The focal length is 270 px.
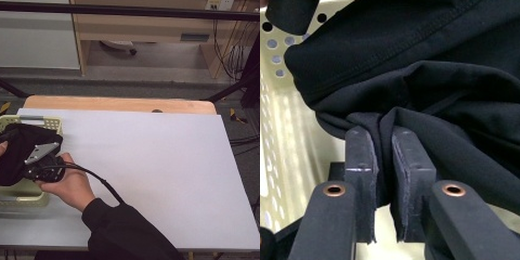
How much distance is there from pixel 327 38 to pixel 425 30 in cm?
4.1

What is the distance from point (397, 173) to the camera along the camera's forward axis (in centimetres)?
8.5

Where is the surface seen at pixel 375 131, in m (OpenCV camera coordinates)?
(-0.006, 0.000, 0.098)

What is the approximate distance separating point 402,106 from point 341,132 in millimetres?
29

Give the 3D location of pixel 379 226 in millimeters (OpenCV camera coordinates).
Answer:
(-7, 66, 184)

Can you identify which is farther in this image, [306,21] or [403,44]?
[306,21]

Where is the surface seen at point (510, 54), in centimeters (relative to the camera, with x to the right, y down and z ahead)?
(5.5, -3.5, 13.1)

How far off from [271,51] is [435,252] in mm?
212

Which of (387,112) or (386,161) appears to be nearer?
(386,161)

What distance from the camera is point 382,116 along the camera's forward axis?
11.0cm

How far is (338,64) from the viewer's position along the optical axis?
110 millimetres

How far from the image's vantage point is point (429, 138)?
10.8cm

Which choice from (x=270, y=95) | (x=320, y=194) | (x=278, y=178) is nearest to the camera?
(x=320, y=194)

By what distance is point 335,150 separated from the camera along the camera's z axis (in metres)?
0.22

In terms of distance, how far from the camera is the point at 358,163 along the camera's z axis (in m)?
0.08

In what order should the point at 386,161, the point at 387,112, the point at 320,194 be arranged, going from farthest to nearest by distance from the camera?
the point at 387,112 → the point at 386,161 → the point at 320,194

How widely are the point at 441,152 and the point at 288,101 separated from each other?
18.3 centimetres

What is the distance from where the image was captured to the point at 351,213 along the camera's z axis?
0.06 meters

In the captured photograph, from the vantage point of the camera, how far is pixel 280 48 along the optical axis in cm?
22.2

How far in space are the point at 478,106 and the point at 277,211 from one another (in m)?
0.13

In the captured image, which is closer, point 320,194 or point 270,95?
point 320,194

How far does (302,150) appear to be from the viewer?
215 millimetres

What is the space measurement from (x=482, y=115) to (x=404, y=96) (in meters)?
0.03
